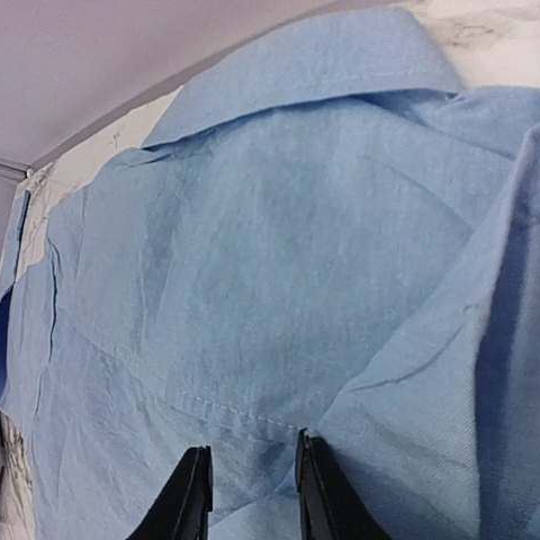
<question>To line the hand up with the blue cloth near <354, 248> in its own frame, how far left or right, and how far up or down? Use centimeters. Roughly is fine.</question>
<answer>Right 3cm, then up 5cm.</answer>
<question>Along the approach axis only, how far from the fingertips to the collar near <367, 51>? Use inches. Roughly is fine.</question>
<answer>Approx. 2in.</answer>
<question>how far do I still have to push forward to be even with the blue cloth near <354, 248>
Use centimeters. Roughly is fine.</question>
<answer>Approx. 3cm.</answer>
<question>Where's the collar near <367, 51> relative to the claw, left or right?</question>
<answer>Right.</answer>
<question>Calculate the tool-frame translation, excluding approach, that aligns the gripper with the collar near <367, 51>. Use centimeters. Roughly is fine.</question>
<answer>Right 4cm, then up 10cm.</answer>
